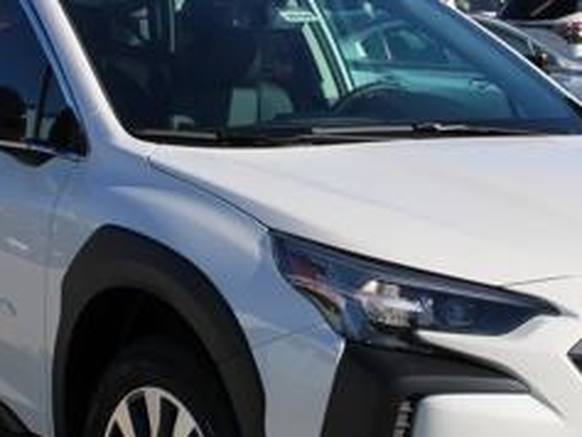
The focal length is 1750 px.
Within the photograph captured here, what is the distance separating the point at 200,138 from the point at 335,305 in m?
0.96

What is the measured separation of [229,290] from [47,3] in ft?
4.56

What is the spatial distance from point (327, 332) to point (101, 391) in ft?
2.88

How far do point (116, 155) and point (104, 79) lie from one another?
1.16 ft

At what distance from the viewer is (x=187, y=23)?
507cm

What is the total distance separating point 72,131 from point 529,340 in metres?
1.52

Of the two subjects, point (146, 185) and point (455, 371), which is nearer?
point (455, 371)

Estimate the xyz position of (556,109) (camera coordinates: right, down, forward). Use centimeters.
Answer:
(80, -33, 530)

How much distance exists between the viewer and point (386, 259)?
149 inches

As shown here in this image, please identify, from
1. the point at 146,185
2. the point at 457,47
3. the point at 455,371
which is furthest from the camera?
the point at 457,47

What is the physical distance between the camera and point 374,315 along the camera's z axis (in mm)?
3723

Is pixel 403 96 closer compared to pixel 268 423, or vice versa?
pixel 268 423

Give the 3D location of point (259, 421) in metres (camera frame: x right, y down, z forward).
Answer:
(-0.07, 0.45, 3.87)

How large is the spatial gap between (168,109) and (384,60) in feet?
2.83

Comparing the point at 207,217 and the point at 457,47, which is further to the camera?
the point at 457,47

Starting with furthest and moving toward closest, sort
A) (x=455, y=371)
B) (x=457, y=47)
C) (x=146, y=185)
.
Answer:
(x=457, y=47) → (x=146, y=185) → (x=455, y=371)

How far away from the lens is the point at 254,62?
5016mm

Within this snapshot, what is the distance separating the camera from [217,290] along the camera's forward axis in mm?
3978

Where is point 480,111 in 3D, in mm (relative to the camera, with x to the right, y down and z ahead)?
(553, -313, 5115)

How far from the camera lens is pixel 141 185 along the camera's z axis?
171 inches

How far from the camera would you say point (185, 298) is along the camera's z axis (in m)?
4.04

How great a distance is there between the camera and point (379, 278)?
3.75 metres

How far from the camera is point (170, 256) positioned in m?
4.13
